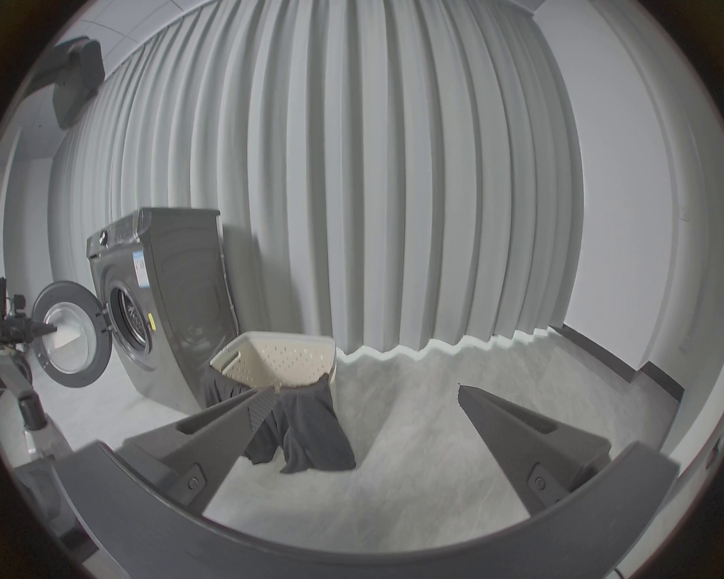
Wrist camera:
The camera depth at pixel (476, 164) is 79.1 cm.
The range from the camera to pixel (236, 207) is 87.0 cm.
In camera coordinates, pixel (252, 335) has a depth of 68.0 cm.
The Euclidean distance from pixel (217, 295) to pixel (252, 335) measures 28.0 cm.
Of pixel (217, 295) and pixel (454, 243), the one with the larger depth is pixel (454, 243).
Pixel (508, 189) is at a depth of 82.1 cm.
Pixel (402, 386) has a depth from the camera of 87.8 cm.
